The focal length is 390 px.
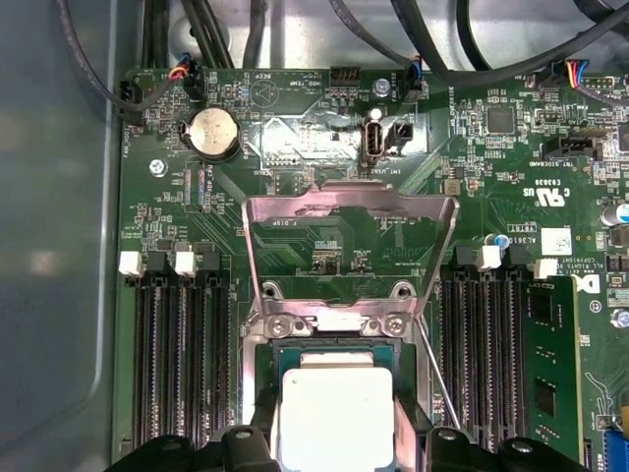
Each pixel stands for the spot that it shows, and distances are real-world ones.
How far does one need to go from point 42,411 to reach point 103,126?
10.6cm

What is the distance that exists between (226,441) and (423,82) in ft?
0.518

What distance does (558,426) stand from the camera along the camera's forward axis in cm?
13.8

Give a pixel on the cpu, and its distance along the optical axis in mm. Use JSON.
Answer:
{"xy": [336, 428], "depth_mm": 145}

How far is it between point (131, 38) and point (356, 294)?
15.4 cm

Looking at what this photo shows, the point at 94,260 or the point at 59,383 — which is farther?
the point at 94,260

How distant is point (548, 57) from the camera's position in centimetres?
16.1

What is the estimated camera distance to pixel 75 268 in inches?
5.44

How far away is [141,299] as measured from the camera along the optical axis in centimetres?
15.8

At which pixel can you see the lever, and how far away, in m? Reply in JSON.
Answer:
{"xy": [439, 381], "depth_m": 0.160}

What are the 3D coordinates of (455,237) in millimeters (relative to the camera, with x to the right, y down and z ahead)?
(61, -2, 166)

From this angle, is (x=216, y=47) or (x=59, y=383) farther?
(x=216, y=47)

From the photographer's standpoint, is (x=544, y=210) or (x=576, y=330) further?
(x=544, y=210)

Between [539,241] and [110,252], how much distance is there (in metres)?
0.181

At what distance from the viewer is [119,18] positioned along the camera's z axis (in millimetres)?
167

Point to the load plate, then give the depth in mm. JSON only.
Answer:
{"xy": [349, 200], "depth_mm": 161}

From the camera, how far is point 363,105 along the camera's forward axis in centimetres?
17.0

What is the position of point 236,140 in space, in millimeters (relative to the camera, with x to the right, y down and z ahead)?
(-32, -42, 162)

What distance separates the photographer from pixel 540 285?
0.149m

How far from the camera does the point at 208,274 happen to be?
151 mm
